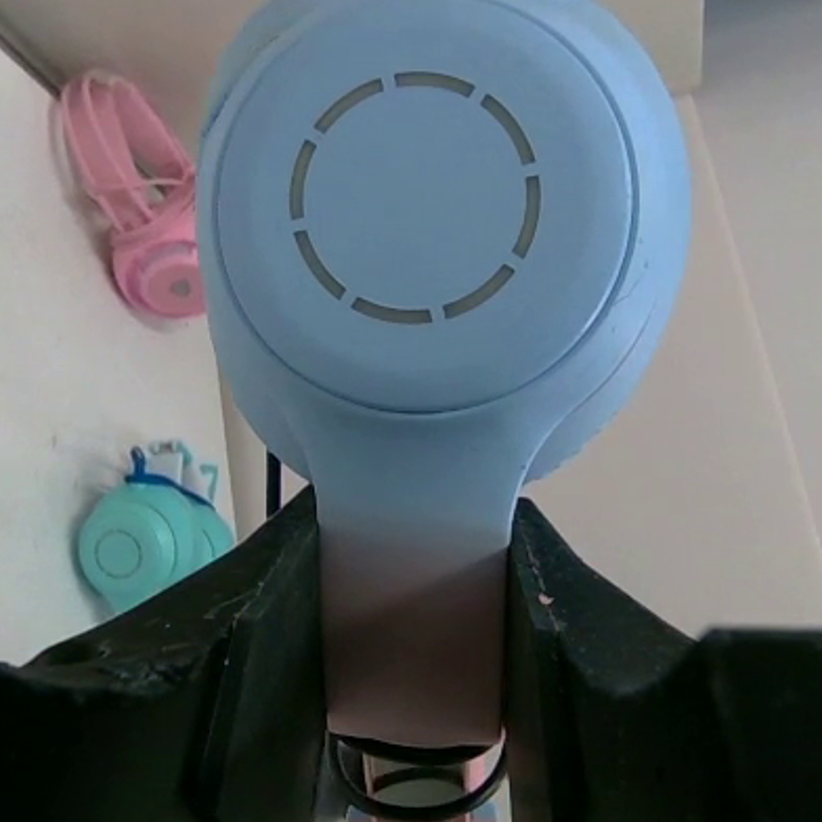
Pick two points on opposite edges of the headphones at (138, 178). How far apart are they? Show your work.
Physical size ≈ 20.3 cm
Opposite edges: (102, 75), (187, 316)
Size in pixels = √((187 − 102)² + (316 − 75)²) = 256 px
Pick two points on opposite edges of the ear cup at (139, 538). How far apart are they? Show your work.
Physical size ≈ 8.1 cm
Opposite edges: (81, 572), (191, 510)
Size in pixels = √((191 − 81)² + (572 − 510)²) = 126 px
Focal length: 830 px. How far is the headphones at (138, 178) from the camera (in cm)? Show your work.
Distance from the camera = focal length × physical size / size in pixels = 830 × 20.3 / 256 = 65.8 cm
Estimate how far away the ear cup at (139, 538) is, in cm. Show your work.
Distance from the camera = focal length × physical size / size in pixels = 830 × 8.1 / 126 = 53.4 cm
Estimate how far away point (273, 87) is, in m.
0.109
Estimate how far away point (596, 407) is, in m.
0.119
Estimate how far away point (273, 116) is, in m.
0.109
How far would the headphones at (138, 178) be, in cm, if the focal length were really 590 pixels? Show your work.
Distance from the camera = focal length × physical size / size in pixels = 590 × 20.3 / 256 = 46.8 cm
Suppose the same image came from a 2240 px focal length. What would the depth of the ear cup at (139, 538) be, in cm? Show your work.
Distance from the camera = focal length × physical size / size in pixels = 2240 × 8.1 / 126 = 144.0 cm
